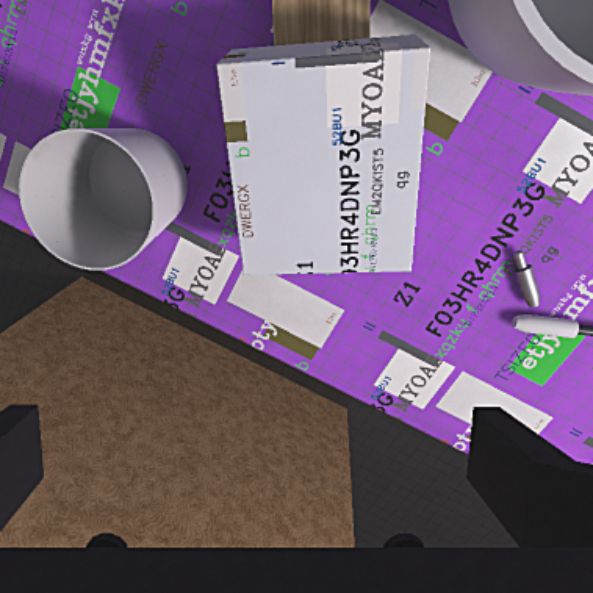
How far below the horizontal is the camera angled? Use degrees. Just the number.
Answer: 69
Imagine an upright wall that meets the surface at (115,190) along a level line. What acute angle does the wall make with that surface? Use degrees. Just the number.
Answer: 90
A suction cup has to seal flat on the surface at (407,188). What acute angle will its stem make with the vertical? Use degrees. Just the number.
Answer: 13
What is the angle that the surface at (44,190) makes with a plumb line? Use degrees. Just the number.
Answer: 2
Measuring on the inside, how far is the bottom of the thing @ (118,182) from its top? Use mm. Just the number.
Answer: 71
